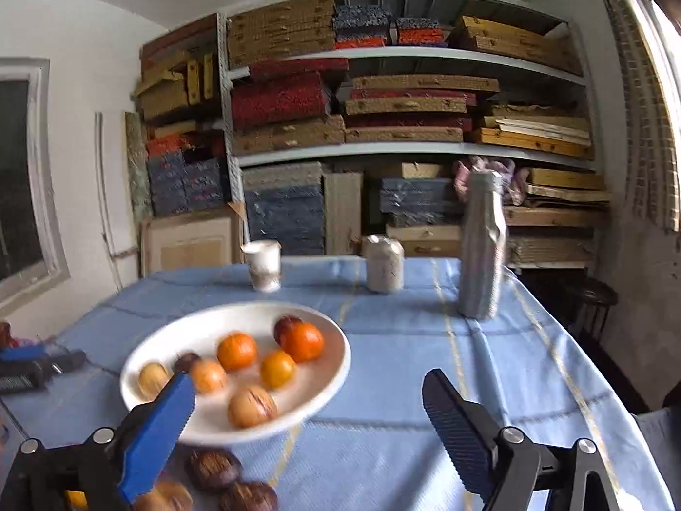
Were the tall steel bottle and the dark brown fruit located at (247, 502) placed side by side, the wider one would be the tall steel bottle.
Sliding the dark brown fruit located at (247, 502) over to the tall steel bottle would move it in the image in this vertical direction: up.
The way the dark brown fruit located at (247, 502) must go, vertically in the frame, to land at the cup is up.
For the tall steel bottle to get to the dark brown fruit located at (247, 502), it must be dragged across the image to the left.
